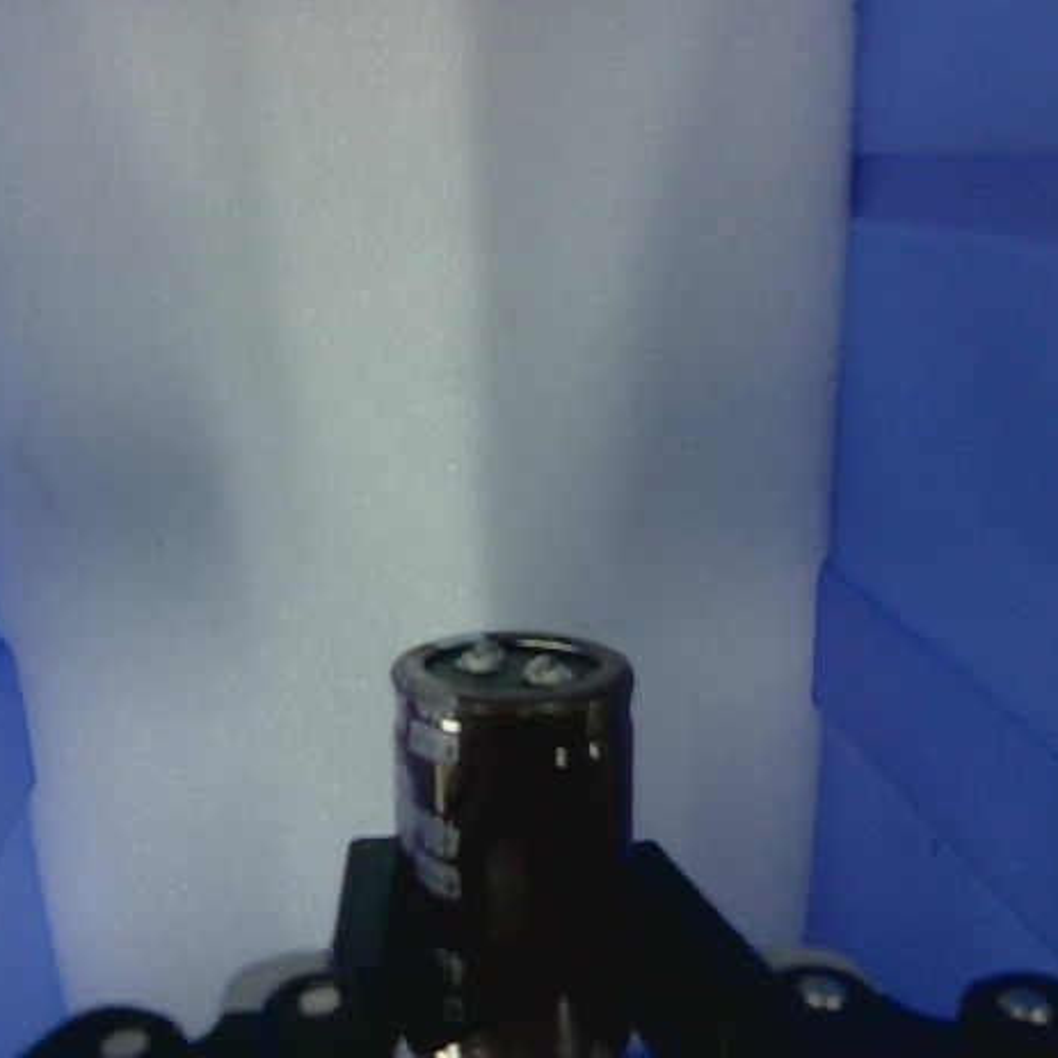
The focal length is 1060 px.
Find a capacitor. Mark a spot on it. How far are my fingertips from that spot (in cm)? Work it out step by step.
Where the fingertips would meet: at (510, 899), depth ~ 16.0 cm
Capacitor: at (513, 727), depth ~ 12.4 cm
Forward = object depth - fingertip depth = 12.4 - 16.0 = -3.6 cm
Right of the fingertips ~ -0.2 cm
Down from the fingertips ~ -3.4 cm
Total distance = sqrt(forward**2 + right**2 + down**2) = sqrt((-3.6)**2 + (-0.2)**2 + (-3.4)**2) = 5.0 cm
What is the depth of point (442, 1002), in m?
0.13
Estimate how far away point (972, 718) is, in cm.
19.2
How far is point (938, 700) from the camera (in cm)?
20.2
